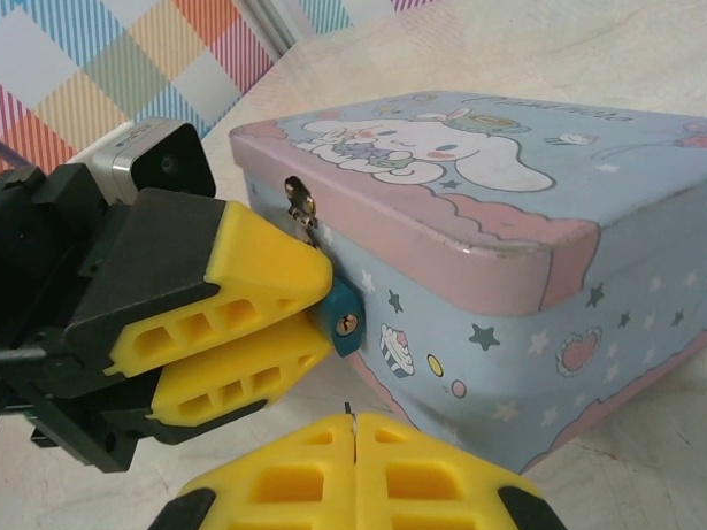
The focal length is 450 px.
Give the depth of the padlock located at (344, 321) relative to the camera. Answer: 14.0 cm
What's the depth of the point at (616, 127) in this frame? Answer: 14.0 cm
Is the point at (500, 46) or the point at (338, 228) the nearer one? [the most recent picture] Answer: the point at (338, 228)
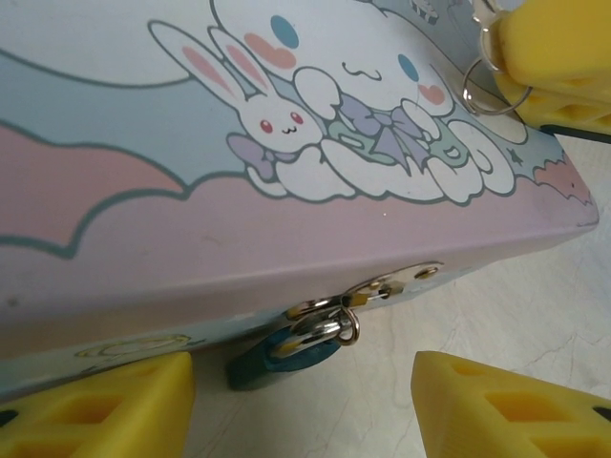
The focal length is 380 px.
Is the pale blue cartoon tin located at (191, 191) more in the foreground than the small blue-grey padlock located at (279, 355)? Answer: yes
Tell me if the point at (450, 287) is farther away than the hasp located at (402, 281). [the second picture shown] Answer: yes
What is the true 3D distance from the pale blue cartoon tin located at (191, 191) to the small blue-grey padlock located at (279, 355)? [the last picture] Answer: 5.8 cm
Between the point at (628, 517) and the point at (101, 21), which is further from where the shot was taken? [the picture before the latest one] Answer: the point at (101, 21)
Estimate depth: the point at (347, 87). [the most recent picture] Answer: 7.6 cm
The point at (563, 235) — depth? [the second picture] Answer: 10.1 cm
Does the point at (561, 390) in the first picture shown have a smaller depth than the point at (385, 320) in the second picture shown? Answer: yes
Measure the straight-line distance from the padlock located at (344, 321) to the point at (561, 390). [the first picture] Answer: 6.3 cm
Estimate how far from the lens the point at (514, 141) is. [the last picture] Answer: 10.0 cm
